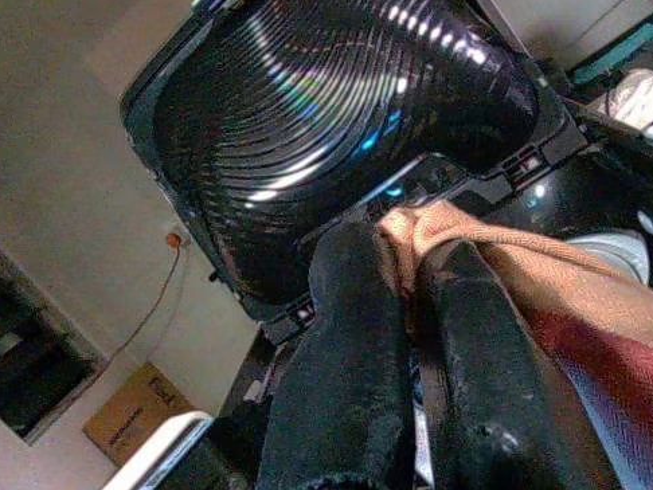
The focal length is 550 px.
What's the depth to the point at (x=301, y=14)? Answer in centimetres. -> 68.2 cm
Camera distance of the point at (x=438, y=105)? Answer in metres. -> 0.631 m
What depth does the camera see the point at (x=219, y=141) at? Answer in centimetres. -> 73.9 cm
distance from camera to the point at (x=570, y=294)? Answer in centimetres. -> 9.0 cm
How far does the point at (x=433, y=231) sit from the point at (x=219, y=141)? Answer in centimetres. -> 68.1 cm
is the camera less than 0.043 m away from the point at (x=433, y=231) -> No
